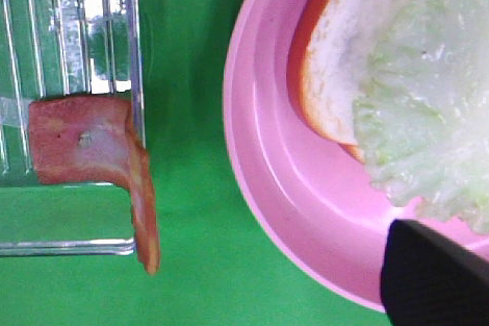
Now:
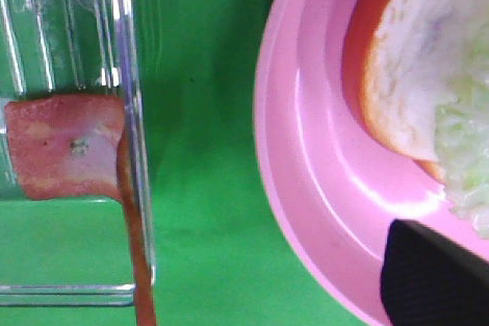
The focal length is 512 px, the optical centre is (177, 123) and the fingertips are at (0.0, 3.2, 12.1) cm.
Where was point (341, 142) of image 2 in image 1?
[288, 135]
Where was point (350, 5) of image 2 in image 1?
[291, 29]
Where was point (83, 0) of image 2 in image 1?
[95, 24]
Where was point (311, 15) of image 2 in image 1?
[263, 37]
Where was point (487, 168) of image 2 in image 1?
[392, 148]
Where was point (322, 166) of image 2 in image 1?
[274, 154]
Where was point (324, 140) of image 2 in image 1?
[275, 132]
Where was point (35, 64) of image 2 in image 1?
[54, 72]
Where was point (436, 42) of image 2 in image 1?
[349, 54]
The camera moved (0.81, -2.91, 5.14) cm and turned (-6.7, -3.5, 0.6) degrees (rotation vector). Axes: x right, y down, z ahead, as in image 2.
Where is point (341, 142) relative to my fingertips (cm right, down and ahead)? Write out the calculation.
In image 1: (288, 135)
Lens distortion: small
Without the rotation = (288, 135) rotated by (6.7, 3.5, -0.6) degrees = (322, 73)
Disparity in y = 73 - 142 = -69 px
Pixels from centre = 73 - 123 = -50 px
Depth = (focal length · move down - pixels from centre · move ahead) / disparity = (512 · (-2.91) - (-50) · 5.14) / (-69) = (-1489.92 - (-257)) / (-69) = -1232.92 / (-69) = 17.9 cm
Right of the camera = (x - centre x) · depth / focal length = (341 - 177) · 17.9 / 512 = 5.7 cm
Down from the camera = (y - centre y) · depth / focal length = (142 - 123) · 17.9 / 512 = 0.7 cm
From the fingertips = (right, down, depth) - fingertips = (5.7, 0.7, 17.9) - (0.0, 3.2, 12.1) = (5.7, -2.5, 5.8) cm
Would closing now pinch that exact spot? no
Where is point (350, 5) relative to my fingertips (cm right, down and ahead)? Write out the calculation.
In image 1: (291, 29)
Lens distortion: small
Without the rotation = (291, 29) rotated by (6.7, 3.5, -0.6) degrees = (327, -38)
Disparity in y = -38 - 5 = -43 px
Pixels from centre = -38 - 123 = -161 px
Depth = (focal length · move down - pixels from centre · move ahead) / disparity = (512 · (-2.91) - (-161) · 5.14) / (-43) = (-1489.92 - (-827.54)) / (-43) = -662.38 / (-43) = 15.4 cm
Right of the camera = (x - centre x) · depth / focal length = (350 - 177) · 15.4 / 512 = 5.2 cm
Down from the camera = (y - centre y) · depth / focal length = (5 - 123) · 15.4 / 512 = -3.5 cm
From the fingertips = (right, down, depth) - fingertips = (5.2, -3.5, 15.4) - (0.0, 3.2, 12.1) = (5.2, -6.7, 3.3) cm
Would closing now pinch that exact spot? no
